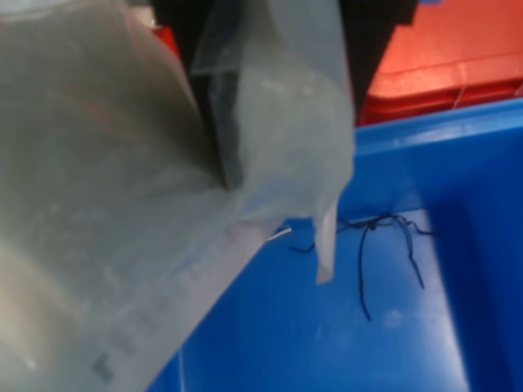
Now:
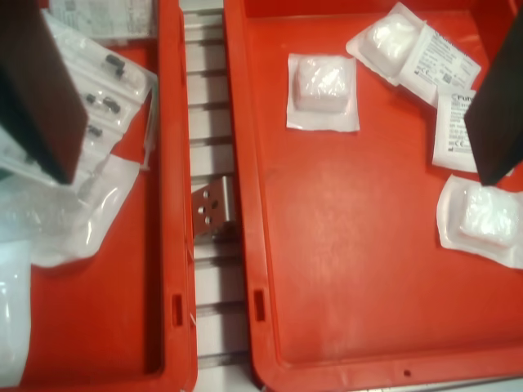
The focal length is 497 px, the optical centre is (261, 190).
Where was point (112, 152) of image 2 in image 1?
out of view
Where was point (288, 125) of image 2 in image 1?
out of view
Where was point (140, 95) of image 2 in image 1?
out of view
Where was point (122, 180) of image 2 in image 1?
out of view
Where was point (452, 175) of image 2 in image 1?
out of view
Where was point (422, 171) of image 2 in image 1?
out of view
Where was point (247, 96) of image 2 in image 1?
out of view
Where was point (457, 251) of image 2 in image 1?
out of view
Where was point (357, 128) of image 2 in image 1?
out of view
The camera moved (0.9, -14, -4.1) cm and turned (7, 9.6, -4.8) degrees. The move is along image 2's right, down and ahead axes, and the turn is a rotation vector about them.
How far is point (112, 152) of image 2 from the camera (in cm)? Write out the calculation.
In image 1: out of view, so can't triangulate
Depth by eye ≈ 46.7 cm
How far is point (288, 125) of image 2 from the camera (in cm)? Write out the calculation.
In image 1: out of view, so can't triangulate
Depth by eye ≈ 48.6 cm
